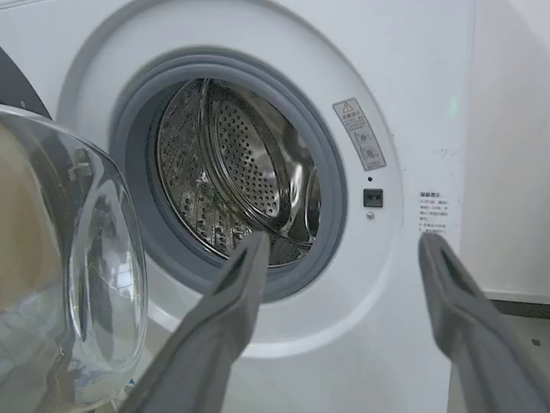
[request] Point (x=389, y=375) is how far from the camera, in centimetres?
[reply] Measured from the camera, point (x=389, y=375) is 47.6 cm away.
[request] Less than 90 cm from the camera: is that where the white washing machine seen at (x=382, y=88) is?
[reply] yep
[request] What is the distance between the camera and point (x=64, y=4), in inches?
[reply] In camera coordinates, point (x=64, y=4) has a depth of 19.2 in.
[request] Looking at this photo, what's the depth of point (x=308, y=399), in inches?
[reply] From the lens, point (x=308, y=399) is about 21.6 in away.
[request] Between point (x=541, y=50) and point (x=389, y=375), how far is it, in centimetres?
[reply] Going straight from point (x=389, y=375) to point (x=541, y=50) covers 68.9 cm.
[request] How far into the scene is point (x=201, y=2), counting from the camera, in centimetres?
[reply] From where the picture was taken, point (x=201, y=2) is about 42.9 cm away.
